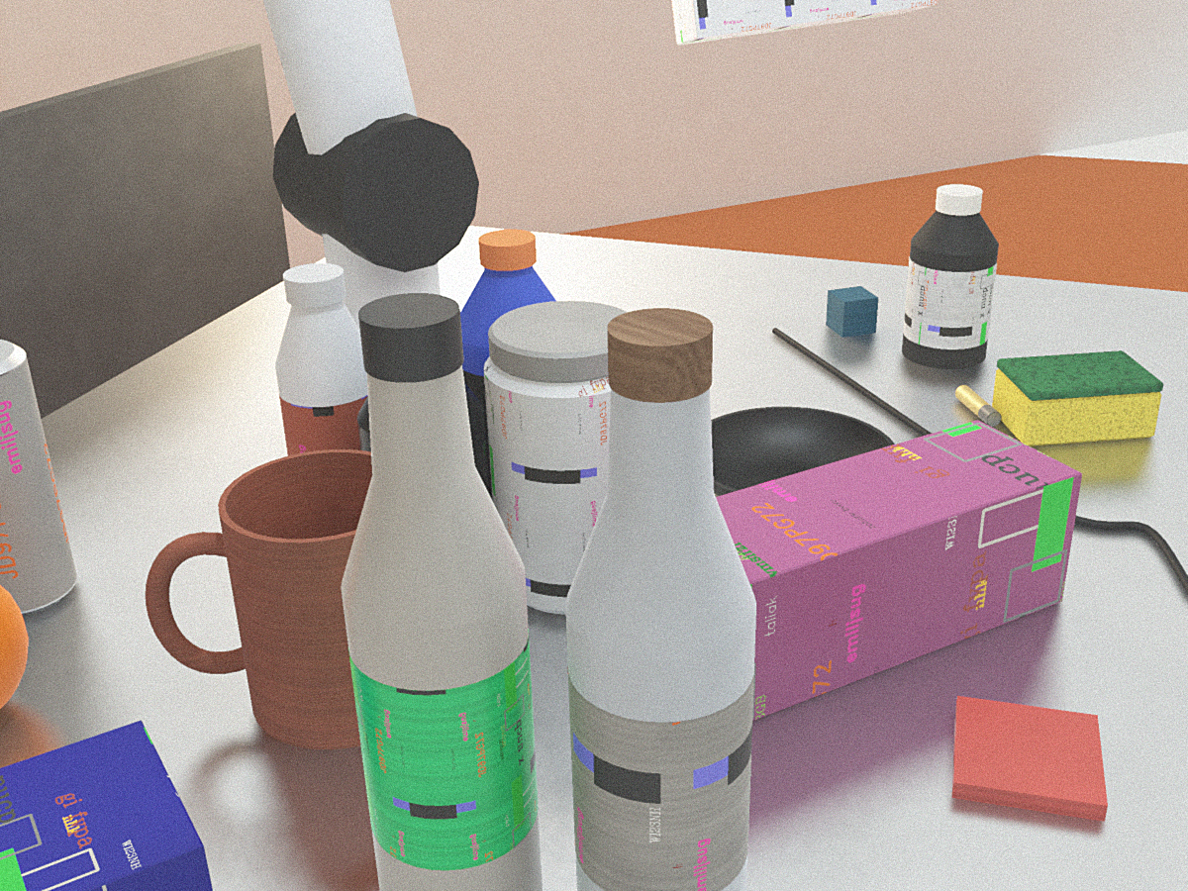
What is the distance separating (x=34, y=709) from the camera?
59.9 centimetres

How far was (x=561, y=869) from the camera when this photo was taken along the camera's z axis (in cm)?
50.2

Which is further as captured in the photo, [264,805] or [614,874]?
[264,805]

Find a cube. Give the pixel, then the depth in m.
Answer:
(851, 311), 0.975 m

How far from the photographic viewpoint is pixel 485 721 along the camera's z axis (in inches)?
16.77

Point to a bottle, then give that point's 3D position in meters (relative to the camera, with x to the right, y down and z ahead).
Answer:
[438,626], at (-0.048, 0.055, 0.405)

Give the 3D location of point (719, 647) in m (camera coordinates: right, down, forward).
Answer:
(0.037, 0.060, 0.392)

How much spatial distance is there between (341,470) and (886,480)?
254 millimetres

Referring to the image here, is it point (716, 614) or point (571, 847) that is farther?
point (571, 847)

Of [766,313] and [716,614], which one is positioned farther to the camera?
[766,313]

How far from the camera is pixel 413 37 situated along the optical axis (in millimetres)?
3701

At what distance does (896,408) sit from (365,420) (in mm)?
391

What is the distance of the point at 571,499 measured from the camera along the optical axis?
0.622 metres

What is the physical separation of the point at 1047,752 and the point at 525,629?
0.807 feet

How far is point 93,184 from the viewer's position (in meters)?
1.090

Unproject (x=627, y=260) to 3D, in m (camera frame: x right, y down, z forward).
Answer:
(0.029, -0.162, 1.157)

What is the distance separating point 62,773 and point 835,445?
46.6 cm

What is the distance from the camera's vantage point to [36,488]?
2.126 feet

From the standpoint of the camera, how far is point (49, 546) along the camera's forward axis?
66.3 centimetres
